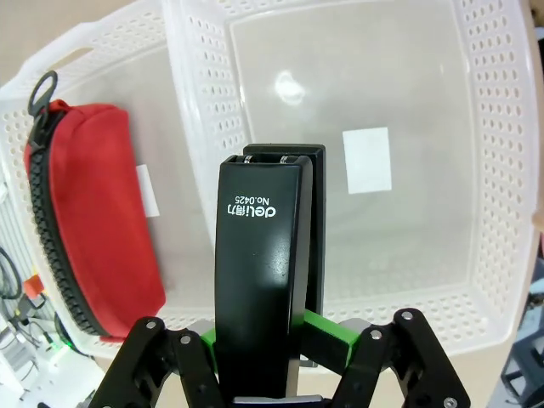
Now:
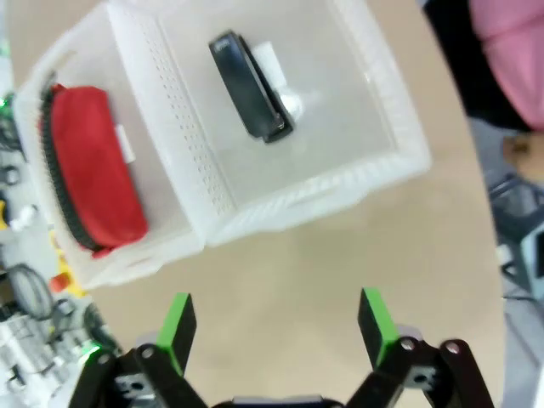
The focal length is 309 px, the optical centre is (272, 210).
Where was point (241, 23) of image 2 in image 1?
[356, 85]
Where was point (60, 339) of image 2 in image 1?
[26, 323]
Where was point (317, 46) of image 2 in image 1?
[439, 155]
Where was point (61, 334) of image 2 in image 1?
[28, 319]
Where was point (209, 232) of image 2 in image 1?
hidden
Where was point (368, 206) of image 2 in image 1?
hidden
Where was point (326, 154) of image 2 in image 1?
[401, 276]
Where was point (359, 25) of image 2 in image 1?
[505, 169]
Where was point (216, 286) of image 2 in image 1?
hidden
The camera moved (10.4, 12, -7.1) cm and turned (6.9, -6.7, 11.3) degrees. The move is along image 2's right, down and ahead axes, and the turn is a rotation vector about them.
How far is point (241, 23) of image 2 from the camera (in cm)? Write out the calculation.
Match in image 1: (356, 85)
Lens distortion: too large to triangulate
Estimated depth ≈ 29.0 cm
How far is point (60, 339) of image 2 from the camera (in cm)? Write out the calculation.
Match in image 1: (26, 323)
Lens distortion: too large to triangulate
Estimated depth ≈ 69.9 cm
